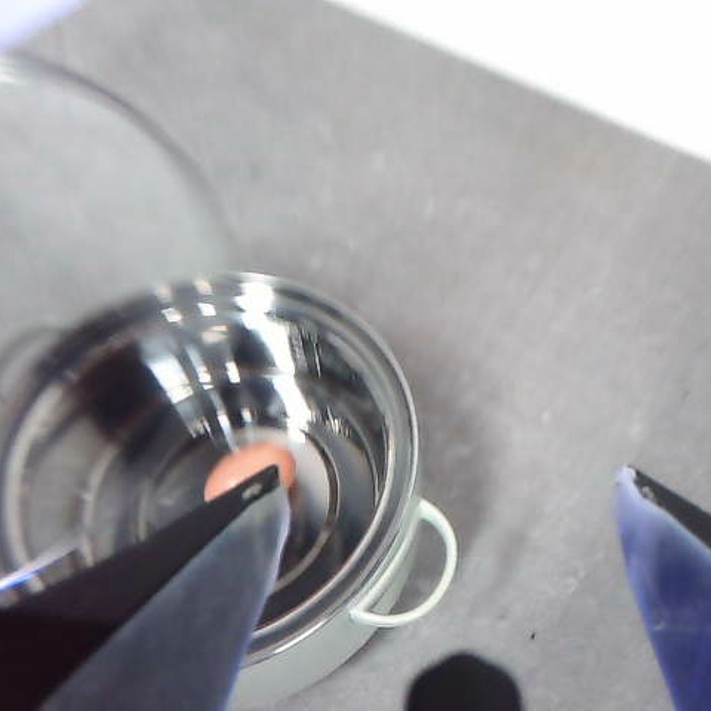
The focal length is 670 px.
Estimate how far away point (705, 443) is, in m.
0.54
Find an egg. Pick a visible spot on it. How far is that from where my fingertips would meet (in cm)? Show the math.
Where the fingertips would meet: at (452, 482), depth ≈ 13.4 cm
Egg: at (239, 465), depth ≈ 41.9 cm
Forward = object depth - fingertip depth = 41.9 - 13.4 = 28.5 cm
Right of the fingertips ≈ -13.4 cm
Down from the fingertips ≈ 4.5 cm
Straight-line distance = √(forward² + right² + down²) = √(28.5² + (-13.4)² + 4.5²) = 31.8 cm
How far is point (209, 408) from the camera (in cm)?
46.6
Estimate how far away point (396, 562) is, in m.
0.36
